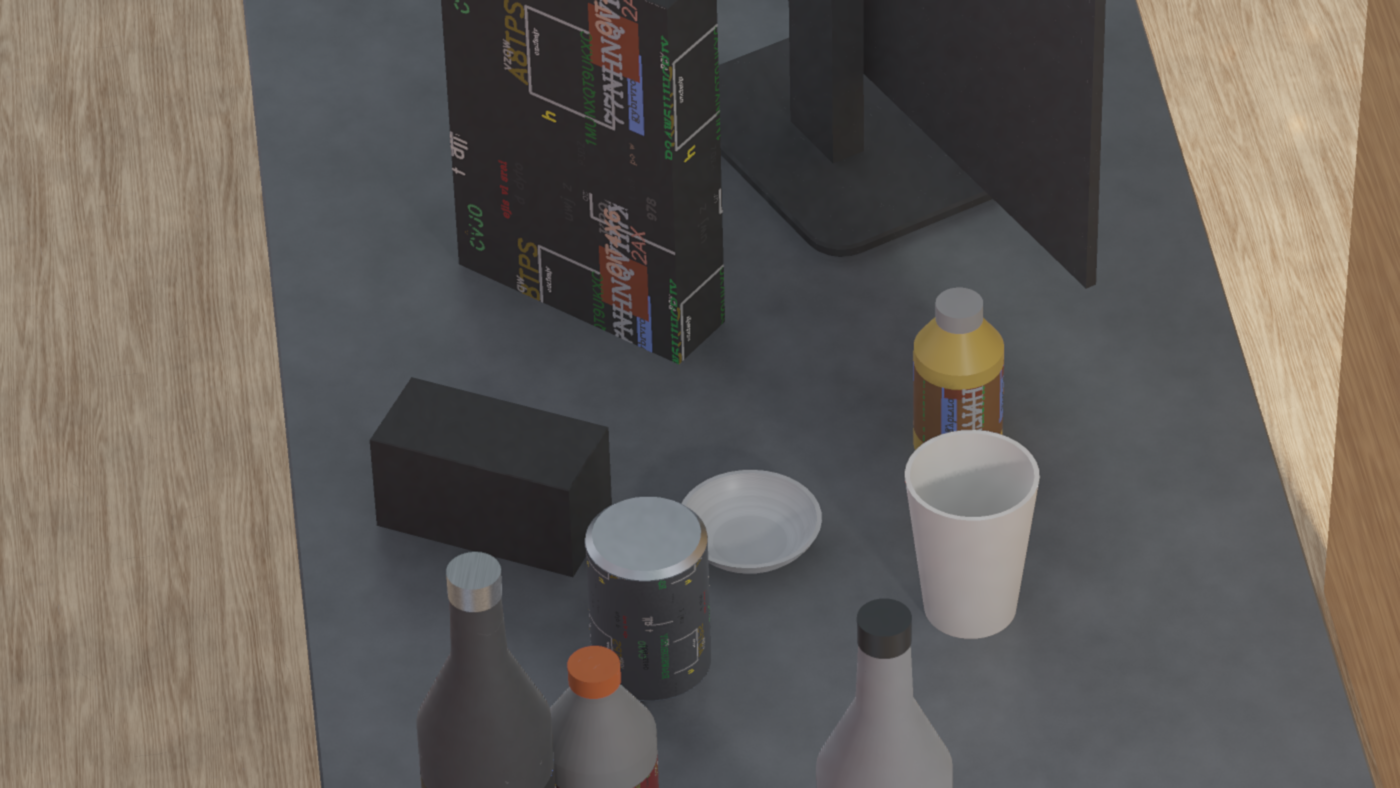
How far away from the viewer does the can seen at column 651, row 594 sit?
a: 3.25 m
b: 1.70 m
=> a: 3.25 m
Find the distance between pixel column 857, row 115 and the camera.
a: 1.26 m
b: 2.15 m
c: 3.68 m
=> c: 3.68 m
Which one's nearer, the cup seen at column 971, row 528 or pixel column 1353, row 562?
a: pixel column 1353, row 562
b: the cup seen at column 971, row 528
=> b: the cup seen at column 971, row 528
Camera-to-pixel column 246, row 126 range?
a: 2.56 m
b: 1.31 m
c: 5.01 m
d: 9.79 m
=> c: 5.01 m
Estimate depth: the bottle seen at column 957, row 370.
a: 3.41 m
b: 15.03 m
c: 1.63 m
d: 7.16 m
=> a: 3.41 m
checking depth order, pixel column 269, row 416 or pixel column 557, row 772 nearer the camera?
a: pixel column 269, row 416
b: pixel column 557, row 772
=> b: pixel column 557, row 772
